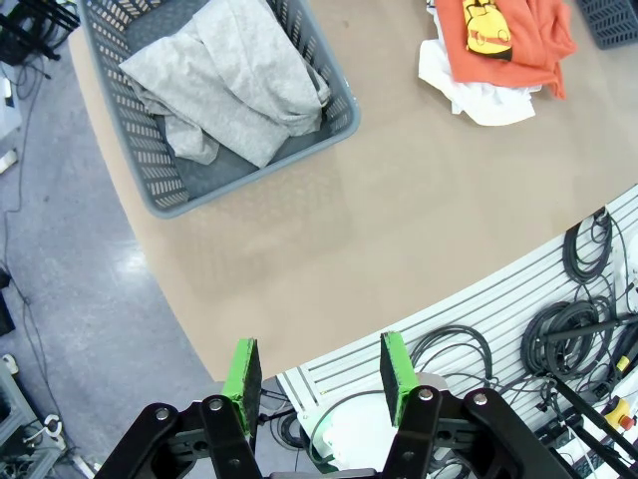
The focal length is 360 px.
How far back from the lens is pixel 555,448?
Approx. 26.8 inches.
Which has more distance from the camera: pixel 155,158 or pixel 327,220?
Pixel 327,220.
distance from camera to pixel 295,422?
Approx. 57.0 inches.
Compare the depth of pixel 256,320 and pixel 110,429; which is closer to the camera?
Pixel 256,320.
What distance separates the table near 399,230 from pixel 447,217?
Approx. 2.8 inches.
Work out how far the table near 399,230 is from the camera's viewpoint.
Approx. 18.7 inches.
Can you tell how far pixel 447,217 is from the camera?
Approx. 18.8 inches.
